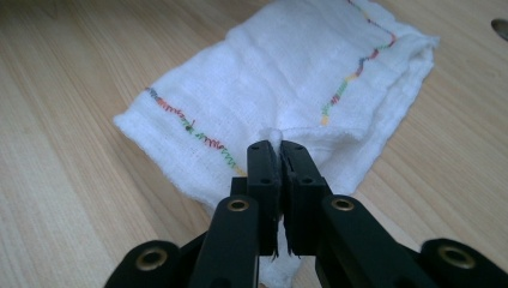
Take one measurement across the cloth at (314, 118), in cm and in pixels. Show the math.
Real size ~ 13.9 cm
Opposite edges: (228, 32), (367, 171)
Size in the image = sqrt((367 - 228)**2 + (171 - 32)**2) = 197 px
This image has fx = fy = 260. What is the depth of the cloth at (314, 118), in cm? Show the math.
Depth = focal length * real size / size in the image = 260 * 13.9 / 197 = 18.3 cm
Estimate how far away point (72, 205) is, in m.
0.134
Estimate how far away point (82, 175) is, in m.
0.143
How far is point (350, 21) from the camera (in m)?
0.230
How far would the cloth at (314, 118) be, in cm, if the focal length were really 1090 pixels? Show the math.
Depth = focal length * real size / size in the image = 1090 * 13.9 / 197 = 76.9 cm
